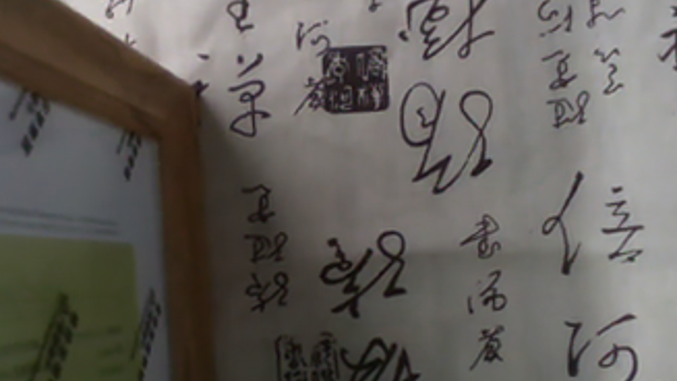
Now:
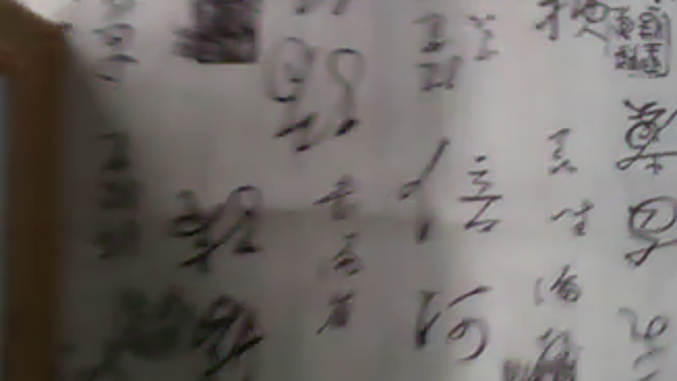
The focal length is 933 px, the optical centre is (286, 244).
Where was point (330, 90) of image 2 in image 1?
[462, 132]
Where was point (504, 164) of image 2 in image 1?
[640, 194]
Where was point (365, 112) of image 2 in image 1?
[498, 152]
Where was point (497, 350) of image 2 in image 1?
[648, 375]
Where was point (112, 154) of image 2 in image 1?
[256, 207]
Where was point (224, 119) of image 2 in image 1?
[363, 166]
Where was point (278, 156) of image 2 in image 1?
[417, 199]
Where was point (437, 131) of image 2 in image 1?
[572, 165]
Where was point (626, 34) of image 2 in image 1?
out of view
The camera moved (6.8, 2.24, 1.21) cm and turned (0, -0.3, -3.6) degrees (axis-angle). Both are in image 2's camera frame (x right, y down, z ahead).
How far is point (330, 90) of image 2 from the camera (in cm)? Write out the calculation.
Match in image 1: (462, 132)
Lens distortion: small
Corrected for the turn = (462, 132) rotated by (0, 0.3, 3.6) degrees = (474, 143)
Disparity in x = 474 - 330 = 144 px
Pixels from centre = 474 - 286 = 188 px
Depth = (focal length * move right - pixels from centre * move ahead) / disparity = (933 * 6.8 - 188 * 1.21) / 144 = (6344.4 - 227.48) / 144 = 6116.92 / 144 = 42.5 cm
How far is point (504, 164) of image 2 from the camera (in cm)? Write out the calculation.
Match in image 1: (640, 194)
Lens distortion: small
Corrected for the turn = (640, 194) rotated by (0, 0.3, 3.6) degrees = (648, 216)
Disparity in x = 648 - 504 = 144 px
Pixels from centre = 648 - 286 = 362 px
Depth = (focal length * move right - pixels from centre * move ahead) / disparity = (933 * 6.8 - 362 * 1.21) / 144 = (6344.4 - 438.02) / 144 = 5906.38 / 144 = 41.0 cm
